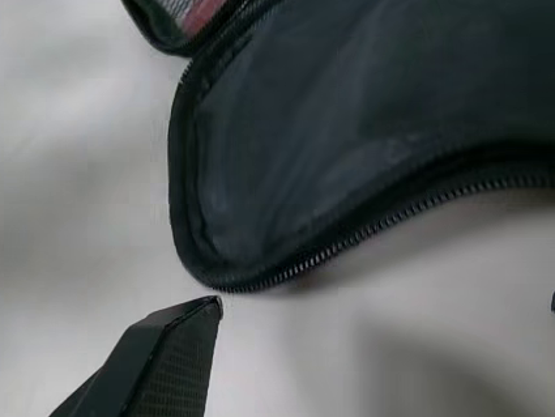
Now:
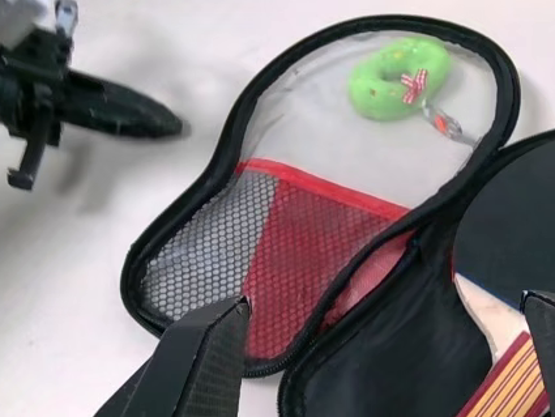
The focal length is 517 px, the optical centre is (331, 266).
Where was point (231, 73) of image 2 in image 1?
out of view
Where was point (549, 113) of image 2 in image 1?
out of view
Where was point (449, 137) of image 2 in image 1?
out of view
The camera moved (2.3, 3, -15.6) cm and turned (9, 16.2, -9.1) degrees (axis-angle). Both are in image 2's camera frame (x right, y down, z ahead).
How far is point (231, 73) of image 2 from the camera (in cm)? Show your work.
In image 1: out of view, so can't triangulate
Depth ≈ 38.6 cm
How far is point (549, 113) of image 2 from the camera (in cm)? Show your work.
In image 1: out of view, so can't triangulate
Depth ≈ 30.5 cm
